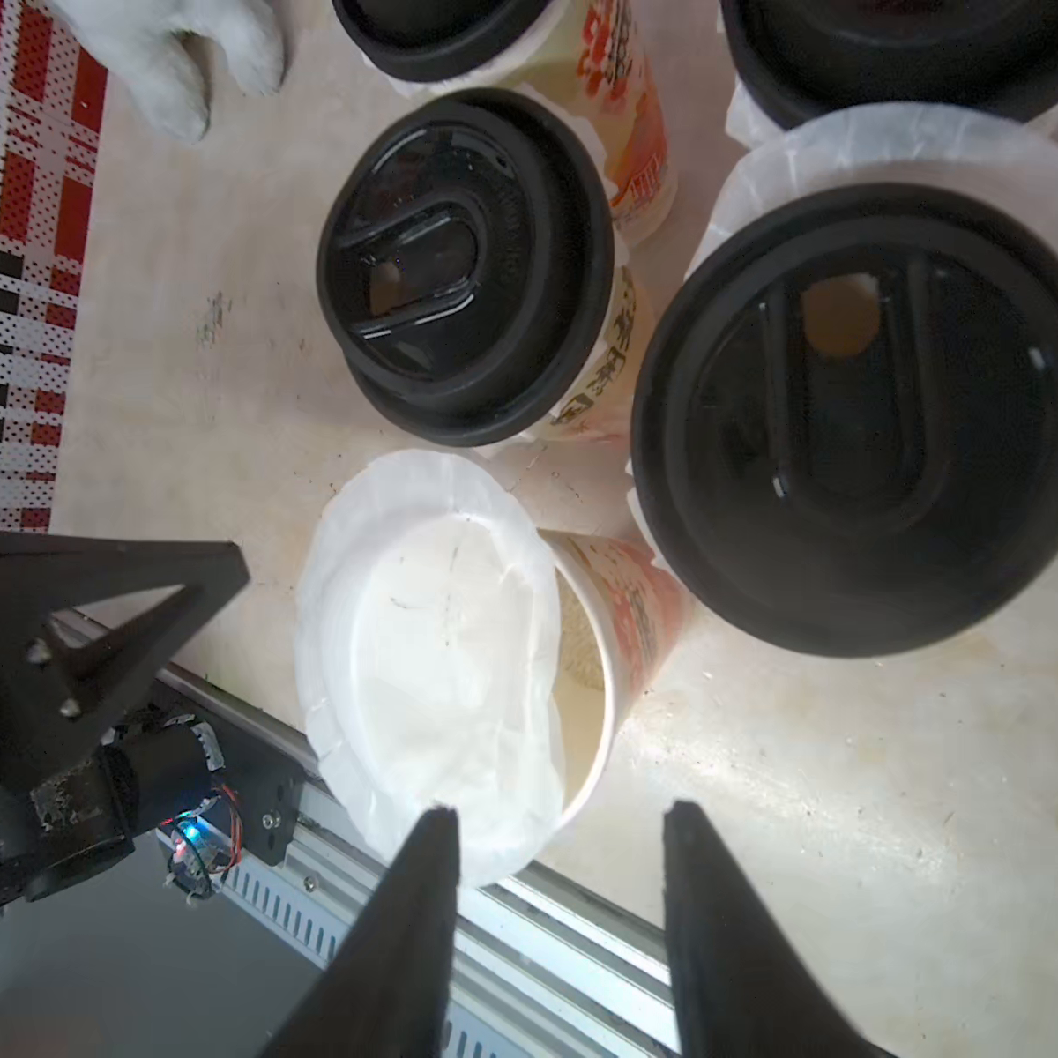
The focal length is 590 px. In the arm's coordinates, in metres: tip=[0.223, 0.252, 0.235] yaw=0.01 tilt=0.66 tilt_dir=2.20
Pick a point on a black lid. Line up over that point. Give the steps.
Black lid: at (1002, 56)
Spot straight below the gripper: (744, 653)
Offset right in the image ≈ 0.072 m
Offset up in the image ≈ 0.136 m
Image right, in the arm's axes = (cos(yaw), sin(yaw)) = (cos(0.01), sin(0.01)) = (1.000, 0.010)
Image up, in the arm's axes = (-sin(yaw), cos(yaw)) = (-0.010, 1.000)
Move = offset right × image right + offset up × image up = 0.072 × (1.000, 0.010) + 0.136 × (-0.010, 1.000) = (0.071, 0.137) m
Goal = tip + move = (0.223, 0.252) + (0.071, 0.137) = (0.294, 0.389) m
Distance to move = √(0.071² + 0.137²) = 0.154 m
Lined up to begin with (within 0.02 m)? 0.154 ≥ 0.02, so no
